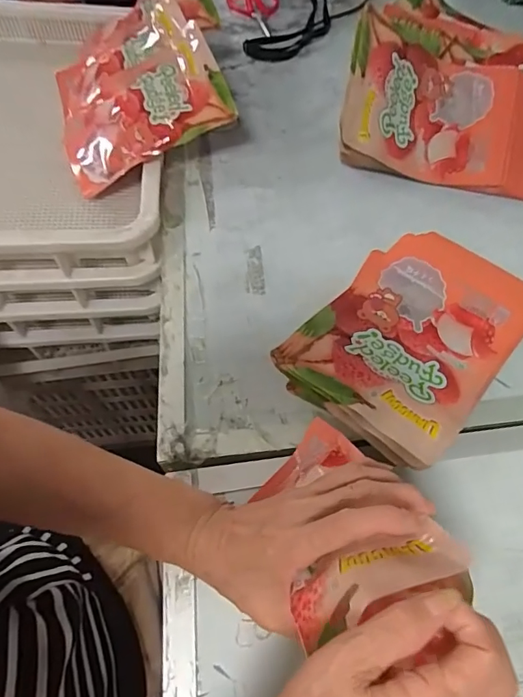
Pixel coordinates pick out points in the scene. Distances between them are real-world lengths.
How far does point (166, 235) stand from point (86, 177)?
0.502ft

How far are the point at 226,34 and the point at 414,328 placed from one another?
664mm

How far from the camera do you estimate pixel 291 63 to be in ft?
2.692

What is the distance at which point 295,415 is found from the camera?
45.5 cm

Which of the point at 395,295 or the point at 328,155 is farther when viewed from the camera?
the point at 328,155

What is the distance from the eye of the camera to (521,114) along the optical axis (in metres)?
0.603

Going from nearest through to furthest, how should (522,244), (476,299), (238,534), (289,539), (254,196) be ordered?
(289,539)
(238,534)
(476,299)
(522,244)
(254,196)

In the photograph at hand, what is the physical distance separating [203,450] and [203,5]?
2.155 ft

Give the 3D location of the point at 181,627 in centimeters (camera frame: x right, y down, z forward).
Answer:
(-6.0, 22.0, 36.3)

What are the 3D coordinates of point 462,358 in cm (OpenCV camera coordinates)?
(20.1, 1.1, 44.0)

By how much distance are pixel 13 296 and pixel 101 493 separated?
44.9cm

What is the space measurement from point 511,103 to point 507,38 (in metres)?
0.158

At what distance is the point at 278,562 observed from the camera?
0.260 m

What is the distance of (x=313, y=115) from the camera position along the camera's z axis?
2.389ft

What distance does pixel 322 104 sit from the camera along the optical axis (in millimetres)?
742

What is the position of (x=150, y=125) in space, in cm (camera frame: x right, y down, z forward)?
(-12.6, -26.8, 63.2)

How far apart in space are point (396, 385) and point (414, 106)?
413 millimetres

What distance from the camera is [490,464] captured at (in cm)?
40.9

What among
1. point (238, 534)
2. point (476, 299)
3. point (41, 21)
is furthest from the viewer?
point (41, 21)

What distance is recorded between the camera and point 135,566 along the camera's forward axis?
1.577 ft

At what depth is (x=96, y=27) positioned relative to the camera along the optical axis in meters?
0.833

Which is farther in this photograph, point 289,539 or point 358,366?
point 358,366
